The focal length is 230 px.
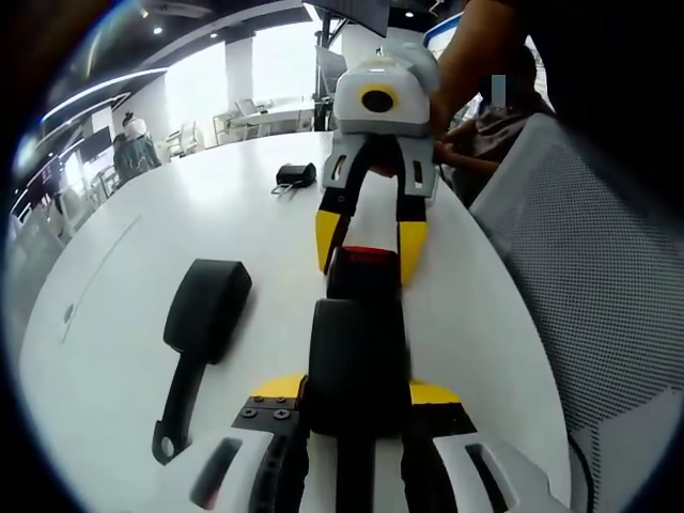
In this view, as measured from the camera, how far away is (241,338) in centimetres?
13.9

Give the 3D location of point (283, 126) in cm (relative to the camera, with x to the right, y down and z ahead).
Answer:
(-78.3, -166.5, 210.4)

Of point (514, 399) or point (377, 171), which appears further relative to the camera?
point (377, 171)

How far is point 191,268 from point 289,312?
0.280 feet

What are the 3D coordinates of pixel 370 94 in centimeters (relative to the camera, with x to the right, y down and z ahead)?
(1.3, -13.3, 13.0)

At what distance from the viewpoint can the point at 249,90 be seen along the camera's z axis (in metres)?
2.70

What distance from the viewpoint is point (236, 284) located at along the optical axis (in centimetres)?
14.4

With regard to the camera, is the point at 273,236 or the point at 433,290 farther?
the point at 273,236

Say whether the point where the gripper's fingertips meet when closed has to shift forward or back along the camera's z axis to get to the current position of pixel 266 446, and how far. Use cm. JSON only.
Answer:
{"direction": "back", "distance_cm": 6.6}

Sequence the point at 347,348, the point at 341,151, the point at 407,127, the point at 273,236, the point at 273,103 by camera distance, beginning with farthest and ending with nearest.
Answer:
the point at 273,103, the point at 273,236, the point at 341,151, the point at 407,127, the point at 347,348

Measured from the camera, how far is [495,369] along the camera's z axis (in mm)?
124

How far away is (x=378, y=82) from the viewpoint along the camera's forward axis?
122mm

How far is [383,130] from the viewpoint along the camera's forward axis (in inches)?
6.44

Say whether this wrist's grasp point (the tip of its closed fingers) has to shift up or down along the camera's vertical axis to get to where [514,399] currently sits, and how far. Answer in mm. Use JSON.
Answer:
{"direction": "down", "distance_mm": 27}

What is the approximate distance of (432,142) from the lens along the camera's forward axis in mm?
163

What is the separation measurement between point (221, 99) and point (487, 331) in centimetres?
472.7

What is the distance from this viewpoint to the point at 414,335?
146 millimetres

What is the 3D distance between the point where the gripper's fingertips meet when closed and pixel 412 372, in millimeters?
35

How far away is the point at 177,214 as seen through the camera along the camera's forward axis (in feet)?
0.84

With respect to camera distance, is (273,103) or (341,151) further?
(273,103)

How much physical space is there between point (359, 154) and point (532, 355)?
0.22m

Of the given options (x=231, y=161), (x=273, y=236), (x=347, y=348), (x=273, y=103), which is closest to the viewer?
(x=347, y=348)

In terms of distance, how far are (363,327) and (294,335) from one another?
5.7 centimetres

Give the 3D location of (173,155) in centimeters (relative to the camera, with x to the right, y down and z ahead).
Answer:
(-299.6, -196.8, 251.6)

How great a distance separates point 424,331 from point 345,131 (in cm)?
17.9

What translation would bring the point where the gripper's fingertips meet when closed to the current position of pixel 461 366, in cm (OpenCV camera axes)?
(6.8, 0.3, 1.3)

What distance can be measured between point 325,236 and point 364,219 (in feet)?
0.25
